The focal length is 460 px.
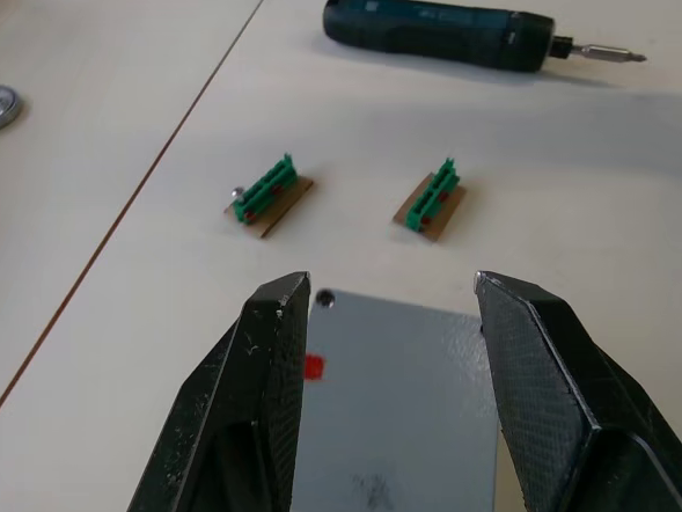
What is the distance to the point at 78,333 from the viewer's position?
23.3 centimetres

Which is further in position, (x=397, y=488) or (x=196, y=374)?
(x=397, y=488)

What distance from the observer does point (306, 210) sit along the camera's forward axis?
0.271 meters

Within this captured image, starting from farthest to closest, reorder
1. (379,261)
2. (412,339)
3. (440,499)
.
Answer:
(379,261), (412,339), (440,499)

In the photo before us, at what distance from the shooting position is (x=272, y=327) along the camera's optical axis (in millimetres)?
71

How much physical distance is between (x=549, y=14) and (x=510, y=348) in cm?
40.1

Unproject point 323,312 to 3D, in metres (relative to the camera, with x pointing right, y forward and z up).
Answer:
(-0.007, 0.172, -0.021)

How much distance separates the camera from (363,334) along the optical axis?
0.166 metres

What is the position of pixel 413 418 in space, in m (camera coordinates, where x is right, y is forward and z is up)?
(0.024, 0.150, -0.054)

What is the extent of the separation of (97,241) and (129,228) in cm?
1.9

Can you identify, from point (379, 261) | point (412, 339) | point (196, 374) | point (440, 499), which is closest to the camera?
point (196, 374)

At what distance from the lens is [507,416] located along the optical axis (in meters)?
0.081

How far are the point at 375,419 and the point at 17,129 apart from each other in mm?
333

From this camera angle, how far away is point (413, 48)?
13.24 inches

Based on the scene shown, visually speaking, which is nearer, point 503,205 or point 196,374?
point 196,374

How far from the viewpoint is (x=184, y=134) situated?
314 millimetres

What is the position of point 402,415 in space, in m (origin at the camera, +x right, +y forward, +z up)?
(0.020, 0.151, -0.053)

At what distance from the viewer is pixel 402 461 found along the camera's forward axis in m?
0.144

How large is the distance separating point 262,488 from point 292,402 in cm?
1.6

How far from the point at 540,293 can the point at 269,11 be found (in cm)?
40.8

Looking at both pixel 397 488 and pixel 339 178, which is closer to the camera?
pixel 397 488

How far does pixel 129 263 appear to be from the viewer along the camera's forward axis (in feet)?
0.837

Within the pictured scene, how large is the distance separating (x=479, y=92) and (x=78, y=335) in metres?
0.298
